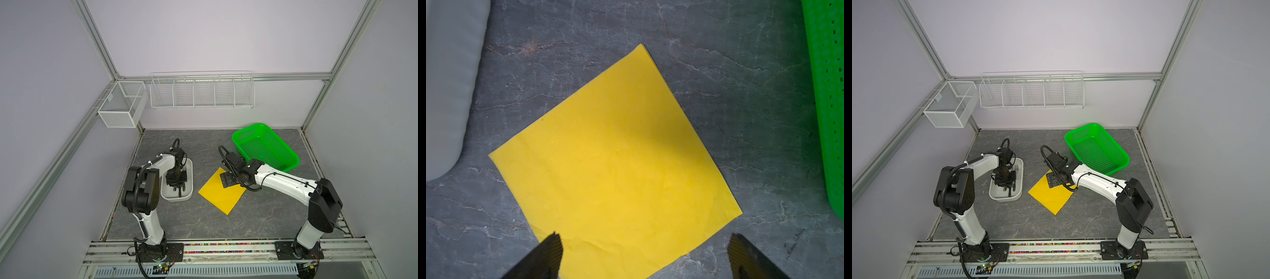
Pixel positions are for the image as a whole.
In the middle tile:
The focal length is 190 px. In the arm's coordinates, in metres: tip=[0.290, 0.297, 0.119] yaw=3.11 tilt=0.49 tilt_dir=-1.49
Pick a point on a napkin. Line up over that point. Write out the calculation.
Napkin: at (615, 172)
Where the gripper would land: (648, 191)
Error right in the picture ≈ -0.035 m
Error up in the picture ≈ 0.019 m
Picture right, in the arm's axes = (cos(yaw), sin(yaw)) = (cos(3.11), sin(3.11)) = (-1.000, 0.032)
Picture up, in the arm's axes = (-sin(yaw), cos(yaw)) = (-0.032, -1.000)
Move = error right * picture right + error up * picture up = -0.035 * (-1.000, 0.032) + 0.019 * (-0.032, -1.000) = (0.034, -0.020) m
Goal = tip + move = (0.290, 0.297) + (0.034, -0.020) = (0.324, 0.277) m
Distance to move = sqrt(0.034^2 + (-0.020)^2) = 0.039 m
Lined up before moving (within 0.02 m)? 0.039 >= 0.02, so no
